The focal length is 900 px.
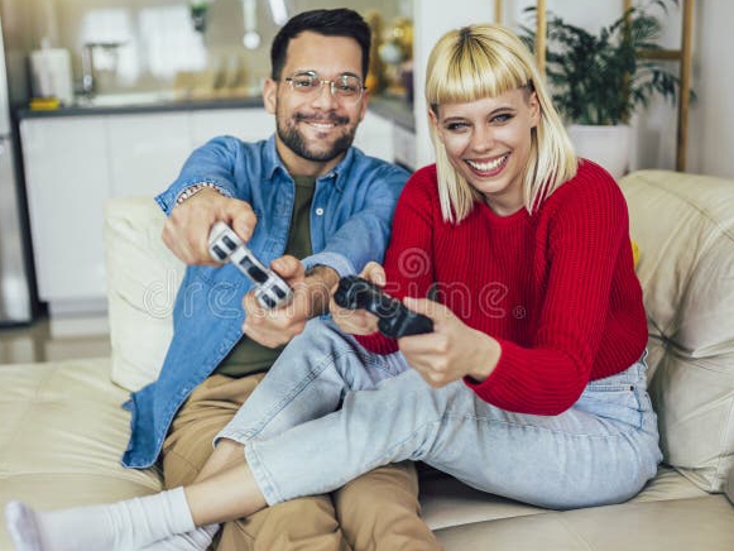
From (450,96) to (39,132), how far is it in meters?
2.96

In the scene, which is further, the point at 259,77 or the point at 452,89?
the point at 259,77

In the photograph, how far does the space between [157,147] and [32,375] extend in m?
2.23

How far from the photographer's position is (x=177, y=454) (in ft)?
5.32

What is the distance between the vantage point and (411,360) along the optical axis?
3.97 feet

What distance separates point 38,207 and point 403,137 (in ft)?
5.54

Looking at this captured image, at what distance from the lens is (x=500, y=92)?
1476 millimetres

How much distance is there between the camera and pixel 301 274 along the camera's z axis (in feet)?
4.94

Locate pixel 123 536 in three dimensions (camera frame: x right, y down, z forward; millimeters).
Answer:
(-350, 375, 1275)

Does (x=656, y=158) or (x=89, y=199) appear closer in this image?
(x=656, y=158)

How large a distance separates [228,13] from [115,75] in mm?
672

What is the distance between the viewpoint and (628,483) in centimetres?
147

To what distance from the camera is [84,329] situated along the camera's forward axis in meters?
3.98

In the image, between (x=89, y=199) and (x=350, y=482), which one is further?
(x=89, y=199)

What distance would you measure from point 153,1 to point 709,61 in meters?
3.00

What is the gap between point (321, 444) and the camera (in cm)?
136

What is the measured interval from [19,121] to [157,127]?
603mm

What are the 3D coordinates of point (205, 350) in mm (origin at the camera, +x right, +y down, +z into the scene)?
(-313, 146, 1726)

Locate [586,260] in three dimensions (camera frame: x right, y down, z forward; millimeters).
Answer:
(335, -22, 1381)

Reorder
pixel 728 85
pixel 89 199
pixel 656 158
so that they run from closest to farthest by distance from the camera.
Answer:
pixel 728 85
pixel 656 158
pixel 89 199

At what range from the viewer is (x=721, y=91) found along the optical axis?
8.29 ft

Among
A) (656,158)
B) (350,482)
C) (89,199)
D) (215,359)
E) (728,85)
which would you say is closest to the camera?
(350,482)

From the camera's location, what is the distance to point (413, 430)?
1.37 metres
